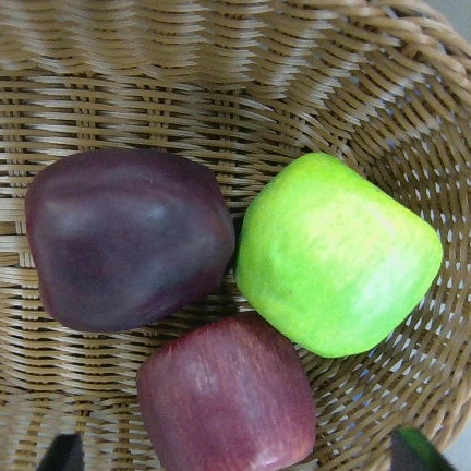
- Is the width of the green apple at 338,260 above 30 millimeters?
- yes
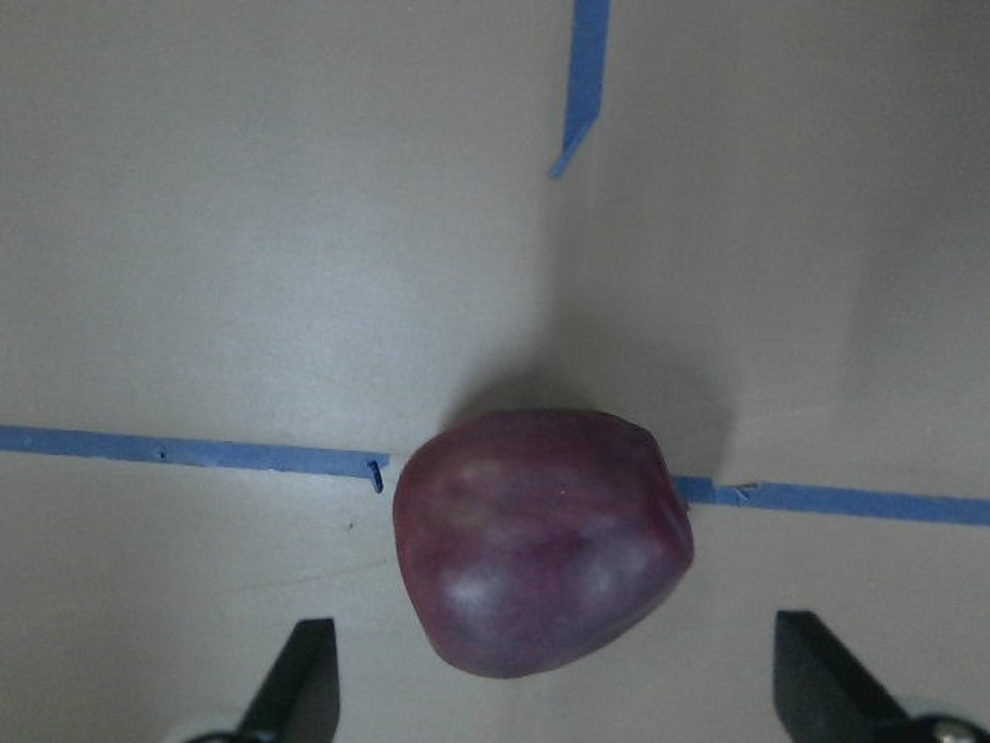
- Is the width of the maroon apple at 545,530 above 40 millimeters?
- yes
